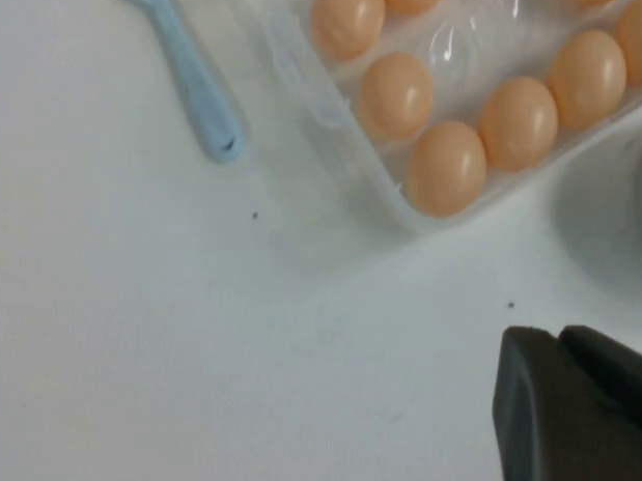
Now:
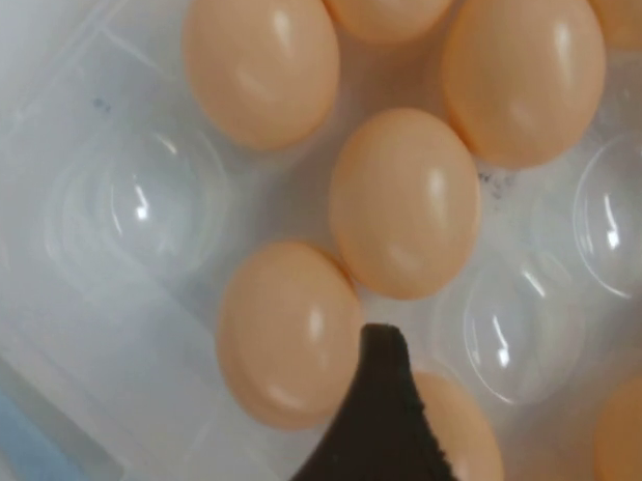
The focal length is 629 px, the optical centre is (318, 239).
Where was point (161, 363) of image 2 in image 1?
[276, 56]
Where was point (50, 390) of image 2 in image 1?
[210, 56]
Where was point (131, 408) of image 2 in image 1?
[252, 76]
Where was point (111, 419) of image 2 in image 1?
[240, 79]
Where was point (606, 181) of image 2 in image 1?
[538, 9]
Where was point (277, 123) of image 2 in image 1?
out of view
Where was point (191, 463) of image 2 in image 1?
[277, 113]
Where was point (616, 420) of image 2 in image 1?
[514, 91]
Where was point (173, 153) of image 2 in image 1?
out of view
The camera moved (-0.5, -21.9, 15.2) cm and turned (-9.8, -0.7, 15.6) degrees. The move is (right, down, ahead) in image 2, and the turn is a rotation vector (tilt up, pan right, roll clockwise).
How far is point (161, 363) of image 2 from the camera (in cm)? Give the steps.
Match in image 1: (276, 56)
Lens distortion: small
Without the rotation = (276, 56) rotated by (9.8, 0.7, -15.6) degrees = (215, -48)
Disparity in y = -48 - 363 = -411 px
Pixels from centre = -48 - 239 = -287 px
Depth = (focal length * move down - pixels from centre * move ahead) / disparity = (629 * (-21.9) - (-287) * 15.2) / (-411) = (-13775.1 - (-4362.4)) / (-411) = -9412.7 / (-411) = 22.9 cm
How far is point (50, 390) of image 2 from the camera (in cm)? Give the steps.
Match in image 1: (210, 56)
Lens distortion: small
Without the rotation = (210, 56) rotated by (9.8, 0.7, -15.6) degrees = (148, -28)
Disparity in y = -28 - 390 = -418 px
Pixels from centre = -28 - 239 = -267 px
Depth = (focal length * move down - pixels from centre * move ahead) / disparity = (629 * (-21.9) - (-267) * 15.2) / (-418) = (-13775.1 - (-4058.4)) / (-418) = -9716.7 / (-418) = 23.2 cm
